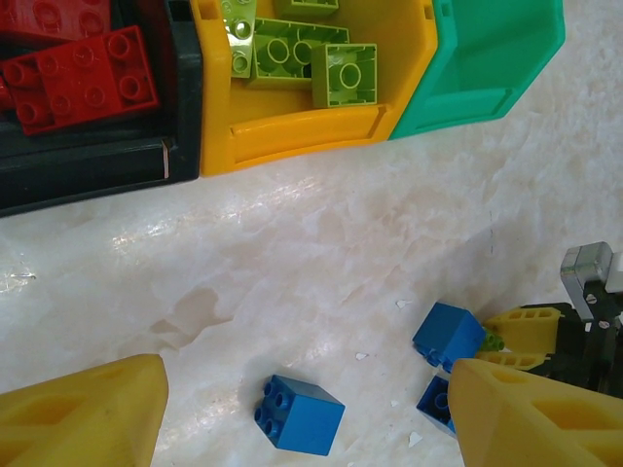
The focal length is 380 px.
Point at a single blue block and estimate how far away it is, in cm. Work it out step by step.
Pixel: (297, 416)
Edge pixels: (257, 403), (337, 430)
Size in the image = √((337 − 257)² + (430 − 403)²) = 84 px
True size ≈ 5.2 cm
Distance = focal length × true size / size in the image = 380 × 5.2 / 84 = 23.5 cm
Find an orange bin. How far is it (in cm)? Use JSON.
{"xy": [292, 122], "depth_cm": 19.3}
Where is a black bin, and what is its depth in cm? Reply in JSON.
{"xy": [88, 170], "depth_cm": 15.5}
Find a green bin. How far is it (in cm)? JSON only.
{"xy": [487, 59], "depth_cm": 28.5}
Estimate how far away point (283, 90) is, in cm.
23.3
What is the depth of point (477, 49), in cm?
29.0
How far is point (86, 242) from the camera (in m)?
0.19
